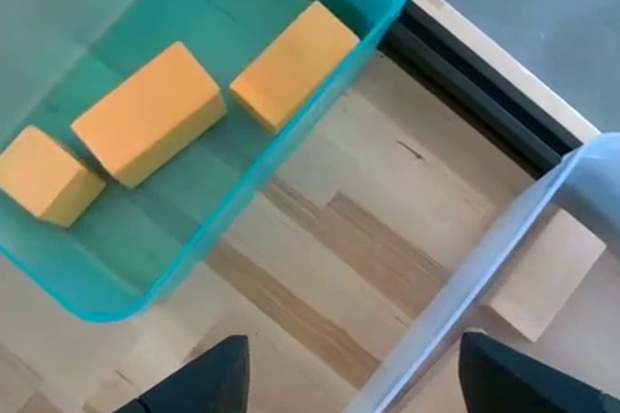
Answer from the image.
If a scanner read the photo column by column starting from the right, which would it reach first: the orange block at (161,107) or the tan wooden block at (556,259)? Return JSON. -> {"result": "the tan wooden block"}
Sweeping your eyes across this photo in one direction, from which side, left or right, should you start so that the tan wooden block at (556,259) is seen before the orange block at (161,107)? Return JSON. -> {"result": "right"}
